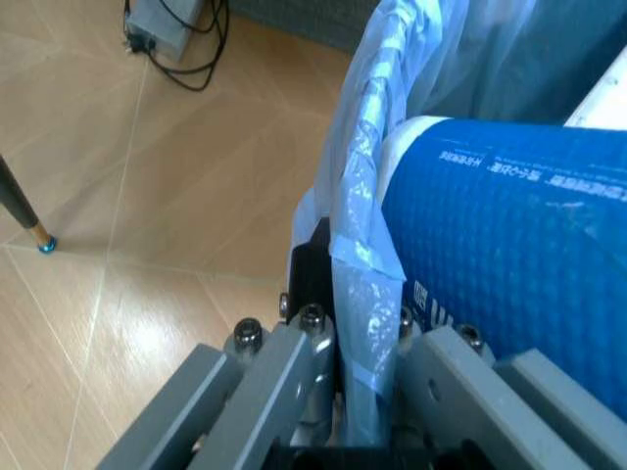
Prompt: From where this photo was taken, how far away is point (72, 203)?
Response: 30.1 inches

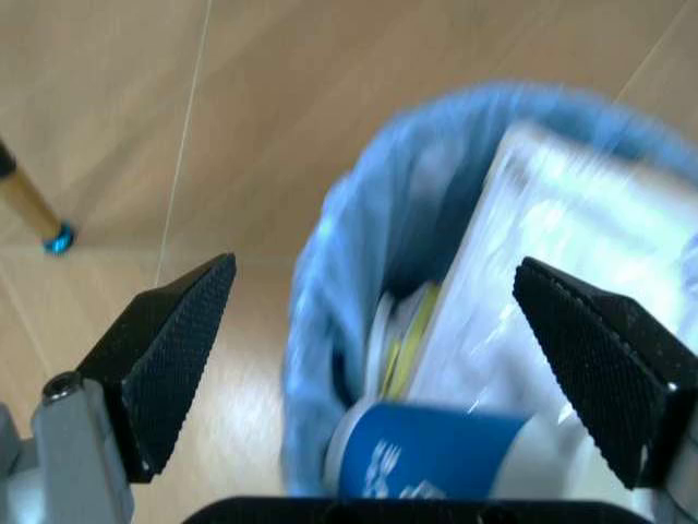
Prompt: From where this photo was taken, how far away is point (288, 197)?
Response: 18.2 inches

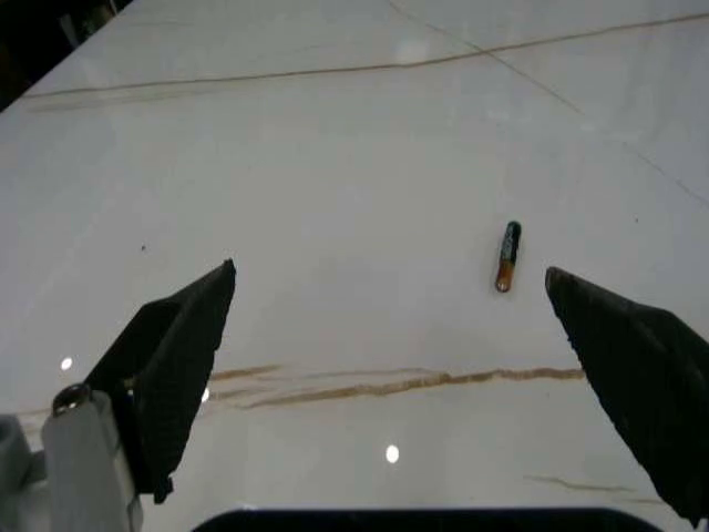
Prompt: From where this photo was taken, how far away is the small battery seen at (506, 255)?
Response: 9.7 inches

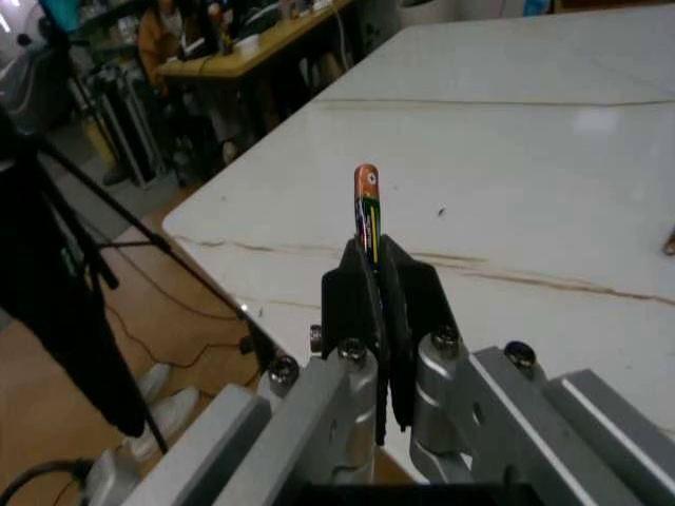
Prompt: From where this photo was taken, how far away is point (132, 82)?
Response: 106.4 inches

